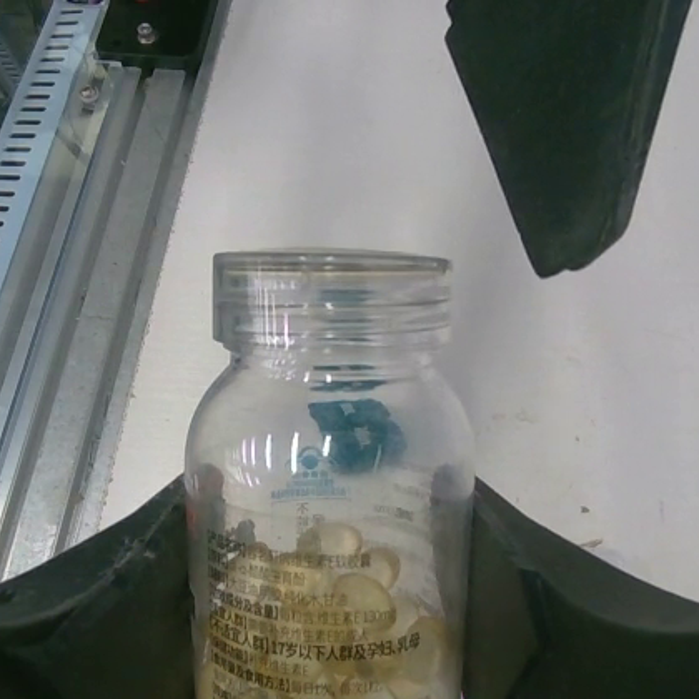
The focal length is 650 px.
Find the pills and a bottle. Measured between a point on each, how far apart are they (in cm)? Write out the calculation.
Pills: pixel (320, 575), depth ≈ 9.6 cm
Bottle: pixel (330, 501), depth ≈ 9.5 cm
Gap across the image ≈ 1.1 cm
Depth gap = 9.6 - 9.5 = 0.1 cm
Distance = √(gap across the image² + depth gap²) = √(1.1² + 0.1²) = 1.1 cm
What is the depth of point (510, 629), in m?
0.09
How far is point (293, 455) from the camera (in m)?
0.10
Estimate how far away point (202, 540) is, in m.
0.10
